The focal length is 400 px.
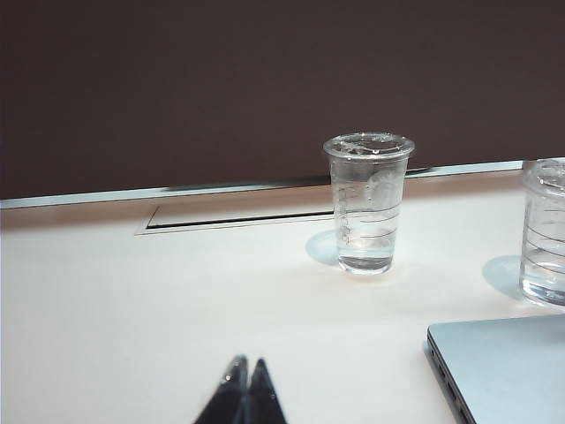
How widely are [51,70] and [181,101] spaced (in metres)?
0.194

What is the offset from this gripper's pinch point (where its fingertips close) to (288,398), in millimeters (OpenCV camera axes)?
(8, 105, 215)

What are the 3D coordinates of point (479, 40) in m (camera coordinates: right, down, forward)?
(0.312, -0.284, 0.662)

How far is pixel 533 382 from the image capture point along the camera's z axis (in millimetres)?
288

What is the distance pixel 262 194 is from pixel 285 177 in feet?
0.176

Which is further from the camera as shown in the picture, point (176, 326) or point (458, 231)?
point (458, 231)

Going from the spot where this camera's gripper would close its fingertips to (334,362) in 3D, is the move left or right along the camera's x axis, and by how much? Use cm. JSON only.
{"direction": "right", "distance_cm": 4.7}

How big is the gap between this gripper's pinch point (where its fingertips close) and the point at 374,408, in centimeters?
24.1

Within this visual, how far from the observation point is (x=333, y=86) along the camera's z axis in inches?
26.33

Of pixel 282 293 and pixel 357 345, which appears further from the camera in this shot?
pixel 282 293

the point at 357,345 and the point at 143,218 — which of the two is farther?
the point at 143,218

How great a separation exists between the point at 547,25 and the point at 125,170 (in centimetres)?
74.9

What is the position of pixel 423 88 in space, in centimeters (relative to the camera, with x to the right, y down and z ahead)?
(22.8, -21.2, 68.7)

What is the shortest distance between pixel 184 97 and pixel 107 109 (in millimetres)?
123

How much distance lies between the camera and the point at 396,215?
1.481 ft

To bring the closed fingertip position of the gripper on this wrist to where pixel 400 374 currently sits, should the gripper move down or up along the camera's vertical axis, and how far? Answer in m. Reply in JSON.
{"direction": "down", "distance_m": 0.093}

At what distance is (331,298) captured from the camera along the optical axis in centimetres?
42.7

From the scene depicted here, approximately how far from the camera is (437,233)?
552 mm

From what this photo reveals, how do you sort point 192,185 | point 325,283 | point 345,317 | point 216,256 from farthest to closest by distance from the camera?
point 192,185, point 216,256, point 325,283, point 345,317

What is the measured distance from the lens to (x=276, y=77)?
65.2cm

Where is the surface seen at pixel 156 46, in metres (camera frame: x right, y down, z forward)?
(-0.203, -0.254, 0.614)

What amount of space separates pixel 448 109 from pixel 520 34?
0.157 metres

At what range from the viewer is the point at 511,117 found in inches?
28.62

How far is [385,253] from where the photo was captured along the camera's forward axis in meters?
0.464

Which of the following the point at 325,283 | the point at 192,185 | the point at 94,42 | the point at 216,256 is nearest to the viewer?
the point at 325,283

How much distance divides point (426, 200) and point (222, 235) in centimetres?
33.6

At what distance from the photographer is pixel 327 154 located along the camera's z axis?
0.422m
